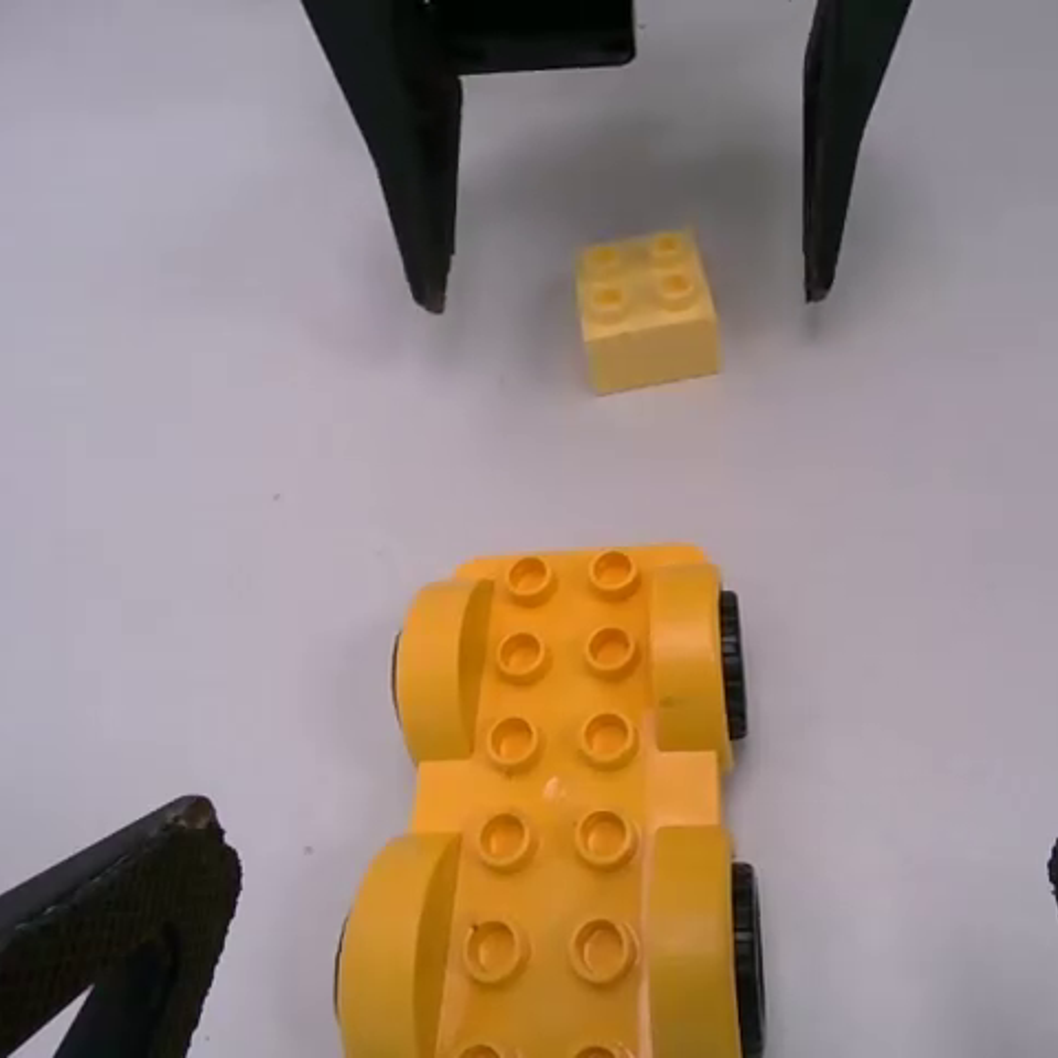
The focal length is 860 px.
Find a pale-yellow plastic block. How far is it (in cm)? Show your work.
Position in the image: (642, 287)
Edge pixels: (633, 240), (659, 383)
Span in the image = sqrt((659 - 633)^2 + (383 - 240)^2) = 145 px
Physical span ≈ 3.8 cm
Distance = focal length * physical span / span in the image = 860 * 3.8 / 145 = 22.5 cm
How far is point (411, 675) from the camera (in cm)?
14.5
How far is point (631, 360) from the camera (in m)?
0.208
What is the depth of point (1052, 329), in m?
0.209
